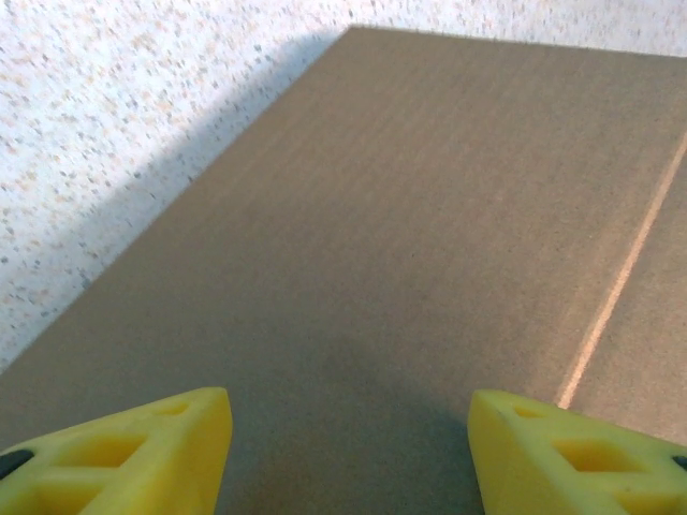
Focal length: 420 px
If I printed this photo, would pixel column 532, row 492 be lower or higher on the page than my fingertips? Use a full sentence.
Pixel column 532, row 492 is lower in the photo.
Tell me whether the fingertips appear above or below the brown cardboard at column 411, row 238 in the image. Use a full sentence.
In the image, the fingertips are below the brown cardboard at column 411, row 238.
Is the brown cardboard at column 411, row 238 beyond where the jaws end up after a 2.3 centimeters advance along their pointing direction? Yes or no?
Yes.
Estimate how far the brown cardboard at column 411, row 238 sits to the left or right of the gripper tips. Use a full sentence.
The side offset from the fingertips to the brown cardboard at column 411, row 238 works out to 1.9 centimeters to the right.
